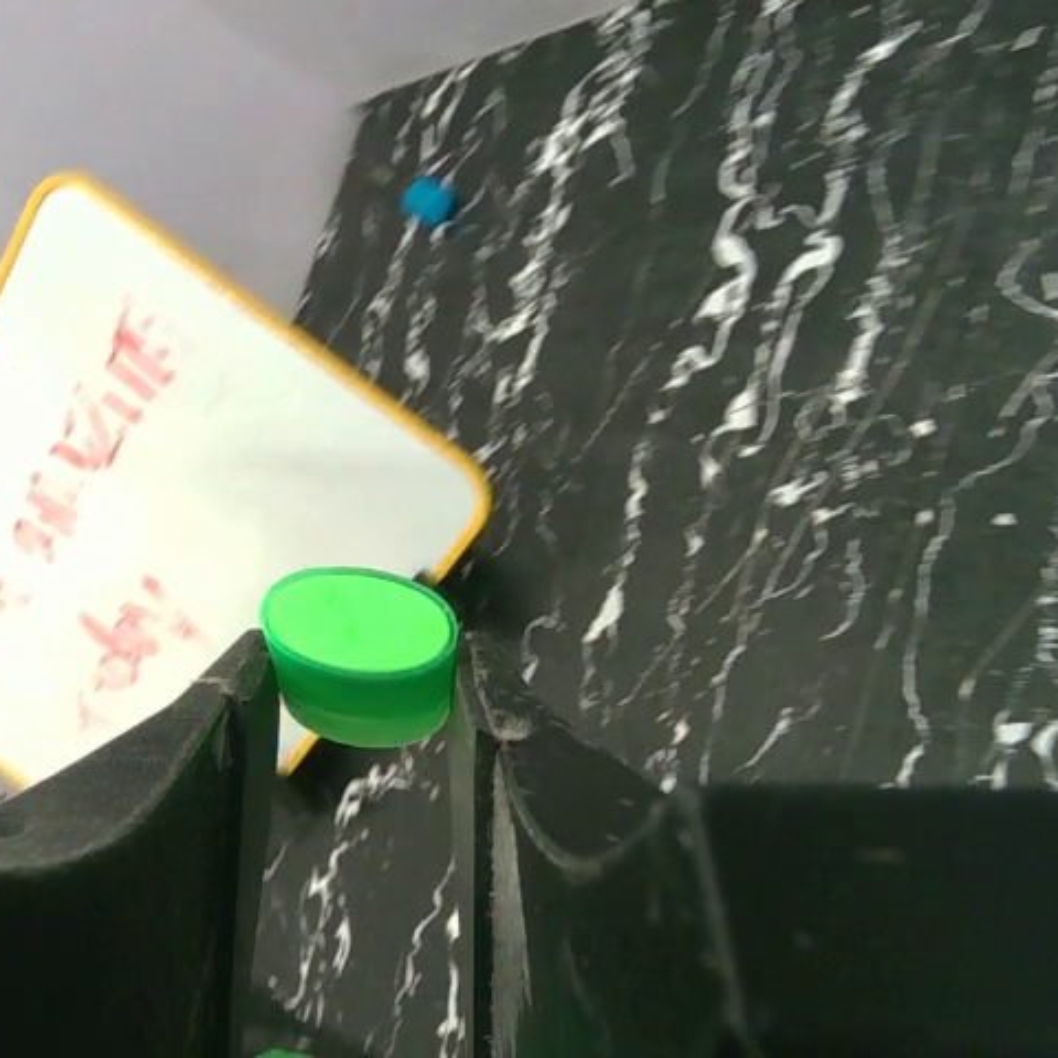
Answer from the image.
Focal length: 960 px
I need the width of the green cap seen at <355, 622>. [inches] 0.9
How far back from the lens is the green cap seen at <355, 622>, in inches? 5.0
